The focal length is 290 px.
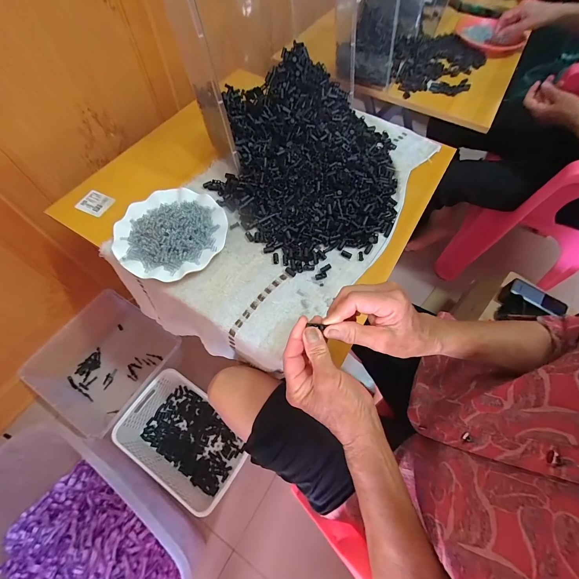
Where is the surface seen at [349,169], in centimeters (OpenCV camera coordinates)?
(11.2, -22.3, 54.2)

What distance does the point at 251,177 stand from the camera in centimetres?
52.2

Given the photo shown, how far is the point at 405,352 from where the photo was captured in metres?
0.31

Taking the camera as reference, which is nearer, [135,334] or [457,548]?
[457,548]

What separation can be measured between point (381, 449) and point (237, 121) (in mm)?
575

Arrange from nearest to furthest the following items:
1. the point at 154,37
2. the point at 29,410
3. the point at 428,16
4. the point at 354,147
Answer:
the point at 354,147, the point at 154,37, the point at 29,410, the point at 428,16

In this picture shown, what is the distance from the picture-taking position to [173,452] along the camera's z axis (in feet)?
2.55

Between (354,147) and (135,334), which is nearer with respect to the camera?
(354,147)

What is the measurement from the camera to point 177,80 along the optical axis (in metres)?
0.72

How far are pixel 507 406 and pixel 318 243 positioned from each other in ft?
1.10

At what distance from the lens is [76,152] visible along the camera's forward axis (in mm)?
612

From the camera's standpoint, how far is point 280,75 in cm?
59.8

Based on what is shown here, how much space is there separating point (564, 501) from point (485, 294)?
727 millimetres

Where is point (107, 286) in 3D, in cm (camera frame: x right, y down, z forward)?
(-51.7, -0.8, 82.5)

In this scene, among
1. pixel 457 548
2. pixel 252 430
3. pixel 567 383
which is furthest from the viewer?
pixel 252 430

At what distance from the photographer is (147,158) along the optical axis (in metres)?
0.58

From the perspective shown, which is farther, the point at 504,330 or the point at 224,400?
the point at 224,400

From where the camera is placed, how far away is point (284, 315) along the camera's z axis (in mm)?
444

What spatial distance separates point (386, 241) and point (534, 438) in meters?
0.34

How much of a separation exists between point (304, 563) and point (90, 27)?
1.23m

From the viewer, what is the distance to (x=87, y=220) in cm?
52.5

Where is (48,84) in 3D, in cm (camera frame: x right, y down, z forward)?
(-42.7, -36.2, 51.4)

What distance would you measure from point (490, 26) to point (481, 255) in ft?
2.25
